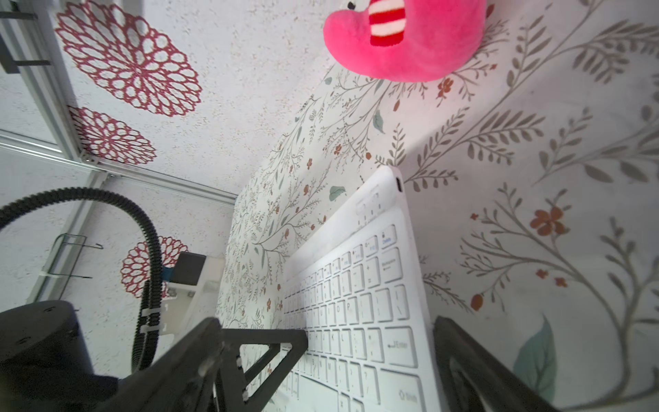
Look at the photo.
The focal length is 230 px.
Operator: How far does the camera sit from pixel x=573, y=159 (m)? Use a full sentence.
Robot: Seen from the camera, pixel x=573, y=159 lies at a depth of 0.108 m.
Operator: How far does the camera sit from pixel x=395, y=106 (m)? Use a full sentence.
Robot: Seen from the camera, pixel x=395, y=106 lies at a depth of 0.219 m.
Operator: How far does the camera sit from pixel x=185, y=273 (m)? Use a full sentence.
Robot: Seen from the camera, pixel x=185, y=273 lies at a depth of 0.222 m.
